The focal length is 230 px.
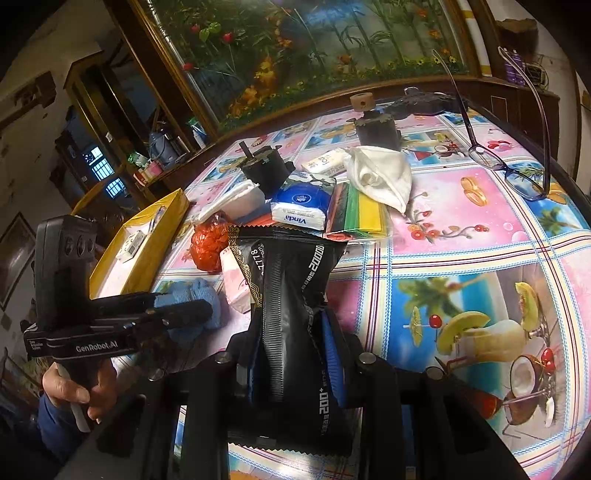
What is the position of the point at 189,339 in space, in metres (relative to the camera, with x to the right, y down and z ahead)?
(-0.088, 0.073, 0.172)

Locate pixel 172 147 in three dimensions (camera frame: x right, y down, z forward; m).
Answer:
(-0.974, -0.881, 1.532)

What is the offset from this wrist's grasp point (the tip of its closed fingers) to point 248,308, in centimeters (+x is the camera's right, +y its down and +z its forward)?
(-3.7, 0.8, 5.5)

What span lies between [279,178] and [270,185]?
17mm

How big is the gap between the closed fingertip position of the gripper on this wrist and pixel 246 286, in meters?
0.06

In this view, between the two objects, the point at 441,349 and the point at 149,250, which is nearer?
the point at 441,349

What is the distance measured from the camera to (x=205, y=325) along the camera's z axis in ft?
0.57

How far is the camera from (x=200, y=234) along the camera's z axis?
0.23 metres

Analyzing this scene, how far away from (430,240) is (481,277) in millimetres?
55

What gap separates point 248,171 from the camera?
295mm

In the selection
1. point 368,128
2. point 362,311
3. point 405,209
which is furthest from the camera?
point 368,128

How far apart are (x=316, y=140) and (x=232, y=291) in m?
0.39

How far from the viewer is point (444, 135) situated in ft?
0.86

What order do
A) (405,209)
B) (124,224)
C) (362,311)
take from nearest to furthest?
(362,311), (405,209), (124,224)

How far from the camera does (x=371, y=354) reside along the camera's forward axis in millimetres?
79

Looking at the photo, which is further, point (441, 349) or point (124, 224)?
point (124, 224)

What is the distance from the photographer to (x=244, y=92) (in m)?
1.19

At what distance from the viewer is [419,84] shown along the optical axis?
0.81 meters

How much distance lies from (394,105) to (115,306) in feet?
1.85

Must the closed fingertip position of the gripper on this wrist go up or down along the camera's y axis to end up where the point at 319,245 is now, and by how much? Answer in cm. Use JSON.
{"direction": "up", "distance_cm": 4.2}

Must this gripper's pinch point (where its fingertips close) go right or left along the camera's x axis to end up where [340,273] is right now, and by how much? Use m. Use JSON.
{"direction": "right", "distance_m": 0.038}

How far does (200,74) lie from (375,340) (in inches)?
70.98

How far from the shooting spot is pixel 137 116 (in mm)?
1645

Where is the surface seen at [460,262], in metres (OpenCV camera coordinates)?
(0.125, 0.005, 0.133)

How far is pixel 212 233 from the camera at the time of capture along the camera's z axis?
0.739 ft

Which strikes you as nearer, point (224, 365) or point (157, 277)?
point (224, 365)

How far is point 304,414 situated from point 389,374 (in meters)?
0.04
